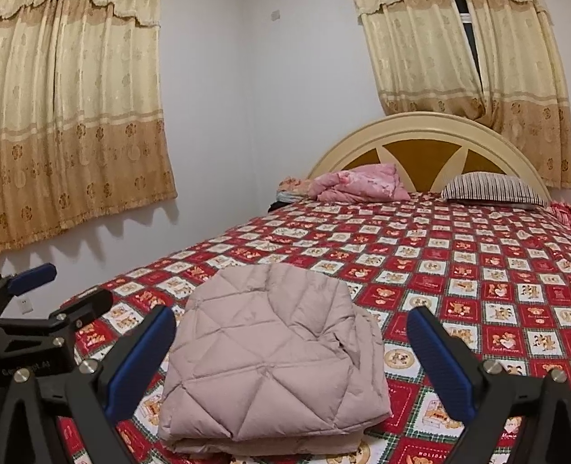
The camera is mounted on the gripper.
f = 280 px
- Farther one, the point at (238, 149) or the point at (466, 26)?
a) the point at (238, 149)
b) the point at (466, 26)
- a) the point at (238, 149)
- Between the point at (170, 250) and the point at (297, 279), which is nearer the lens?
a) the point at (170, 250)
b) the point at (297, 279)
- b) the point at (297, 279)
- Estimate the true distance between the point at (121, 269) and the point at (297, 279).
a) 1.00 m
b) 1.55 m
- b) 1.55 m
